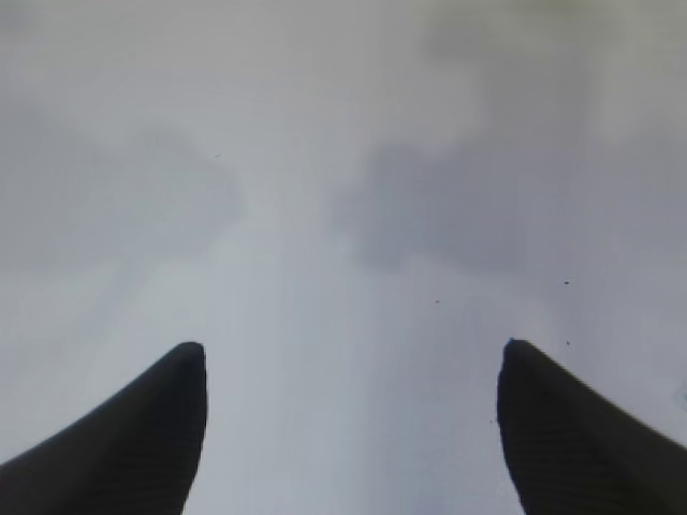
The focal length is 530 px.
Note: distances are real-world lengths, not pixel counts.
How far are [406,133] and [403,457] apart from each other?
0.560 feet

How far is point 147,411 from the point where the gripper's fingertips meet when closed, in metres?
0.05

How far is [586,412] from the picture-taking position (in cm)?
8.6

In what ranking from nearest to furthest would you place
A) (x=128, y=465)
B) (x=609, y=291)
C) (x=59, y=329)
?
(x=128, y=465), (x=59, y=329), (x=609, y=291)

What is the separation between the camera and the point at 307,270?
0.28 meters

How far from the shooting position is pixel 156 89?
275mm

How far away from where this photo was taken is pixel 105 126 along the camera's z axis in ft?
0.89

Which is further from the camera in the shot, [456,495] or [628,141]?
[628,141]

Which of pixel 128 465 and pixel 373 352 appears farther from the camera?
pixel 373 352

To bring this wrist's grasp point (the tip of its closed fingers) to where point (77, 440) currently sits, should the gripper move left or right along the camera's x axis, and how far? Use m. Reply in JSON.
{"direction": "left", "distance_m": 0.042}

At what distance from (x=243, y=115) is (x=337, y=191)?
64 millimetres

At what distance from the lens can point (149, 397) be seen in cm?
9.2

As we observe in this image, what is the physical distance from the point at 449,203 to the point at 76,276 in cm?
19.5

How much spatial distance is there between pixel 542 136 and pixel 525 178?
0.085 feet

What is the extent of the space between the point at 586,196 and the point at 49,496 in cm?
29.1

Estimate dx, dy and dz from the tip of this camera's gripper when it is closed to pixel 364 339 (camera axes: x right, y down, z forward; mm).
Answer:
(9, 21, 155)

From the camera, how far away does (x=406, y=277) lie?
28.1cm

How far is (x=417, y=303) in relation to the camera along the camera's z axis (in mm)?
280

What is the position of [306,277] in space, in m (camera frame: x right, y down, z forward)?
(-0.019, 0.020, 0.275)

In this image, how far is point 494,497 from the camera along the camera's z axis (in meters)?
0.28

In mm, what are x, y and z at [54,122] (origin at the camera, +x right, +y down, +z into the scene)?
(-146, -59, 268)

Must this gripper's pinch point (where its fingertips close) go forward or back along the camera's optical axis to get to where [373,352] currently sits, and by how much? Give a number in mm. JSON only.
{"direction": "forward", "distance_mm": 155}

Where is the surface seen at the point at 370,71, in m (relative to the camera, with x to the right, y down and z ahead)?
(0.015, -0.092, 0.288)

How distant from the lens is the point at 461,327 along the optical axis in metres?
0.28

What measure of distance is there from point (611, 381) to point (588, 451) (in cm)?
23.8

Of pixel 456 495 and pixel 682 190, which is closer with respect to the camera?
pixel 456 495

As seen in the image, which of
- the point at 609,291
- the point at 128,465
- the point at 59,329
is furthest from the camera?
the point at 609,291
